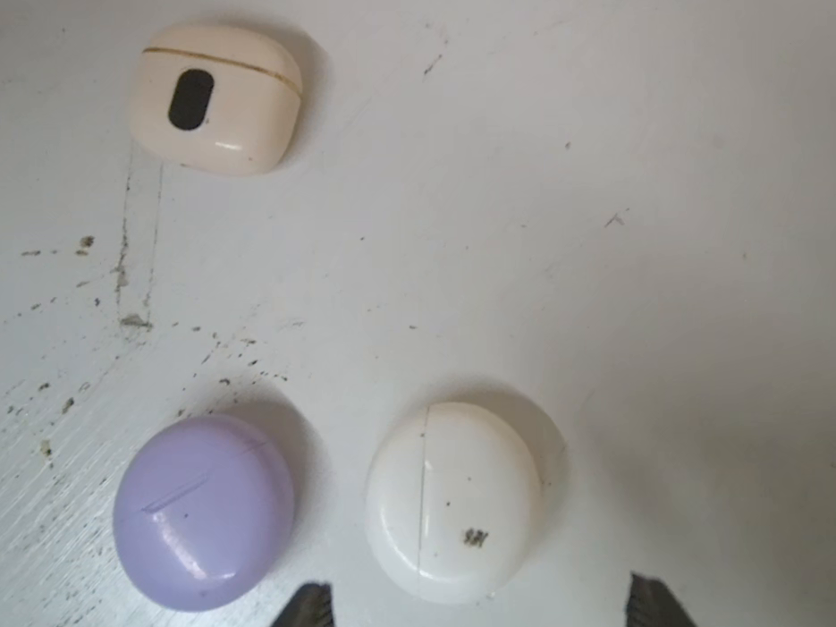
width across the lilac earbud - 0.05 m
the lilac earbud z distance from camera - 0.17 m
